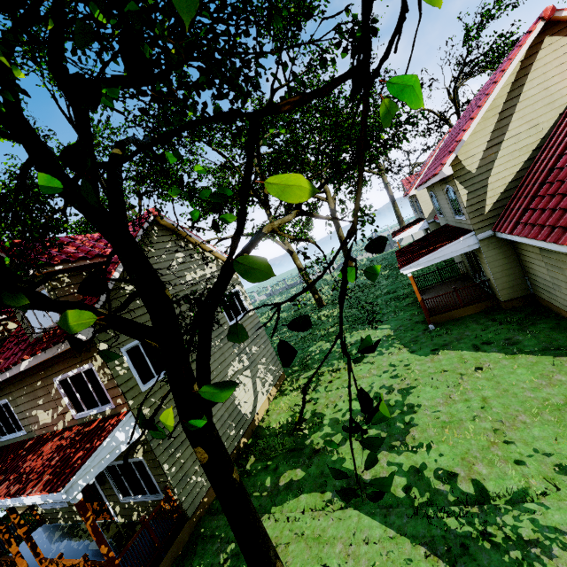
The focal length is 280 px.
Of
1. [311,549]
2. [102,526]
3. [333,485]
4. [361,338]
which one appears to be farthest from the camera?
[102,526]

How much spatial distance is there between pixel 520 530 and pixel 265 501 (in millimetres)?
5747

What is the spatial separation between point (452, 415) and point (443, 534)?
3.27 meters

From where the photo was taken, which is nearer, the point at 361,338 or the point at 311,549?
the point at 361,338

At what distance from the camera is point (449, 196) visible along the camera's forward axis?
1352 centimetres

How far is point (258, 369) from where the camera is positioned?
524 inches

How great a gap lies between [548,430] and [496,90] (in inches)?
433

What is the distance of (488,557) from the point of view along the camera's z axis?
4.66 meters

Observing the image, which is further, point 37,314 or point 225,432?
point 225,432

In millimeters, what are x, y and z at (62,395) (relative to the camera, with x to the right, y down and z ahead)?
(-6646, 3369, 8523)

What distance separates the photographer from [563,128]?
9406mm

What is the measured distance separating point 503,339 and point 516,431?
14.5ft

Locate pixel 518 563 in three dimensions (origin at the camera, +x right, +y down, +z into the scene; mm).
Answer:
(3682, 4389, 4438)

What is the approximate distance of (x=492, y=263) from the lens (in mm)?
11672

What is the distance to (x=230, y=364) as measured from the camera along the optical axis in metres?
11.8

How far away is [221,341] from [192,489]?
16.5ft

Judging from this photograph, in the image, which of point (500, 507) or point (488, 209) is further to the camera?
point (488, 209)

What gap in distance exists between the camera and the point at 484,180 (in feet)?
36.4

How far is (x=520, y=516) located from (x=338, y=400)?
6.27 metres

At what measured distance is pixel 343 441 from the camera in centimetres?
873

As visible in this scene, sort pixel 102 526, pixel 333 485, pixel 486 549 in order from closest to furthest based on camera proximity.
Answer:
pixel 486 549 < pixel 333 485 < pixel 102 526

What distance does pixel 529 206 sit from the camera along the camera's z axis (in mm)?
9391

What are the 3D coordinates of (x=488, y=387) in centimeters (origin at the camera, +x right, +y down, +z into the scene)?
(594, 301, 821)
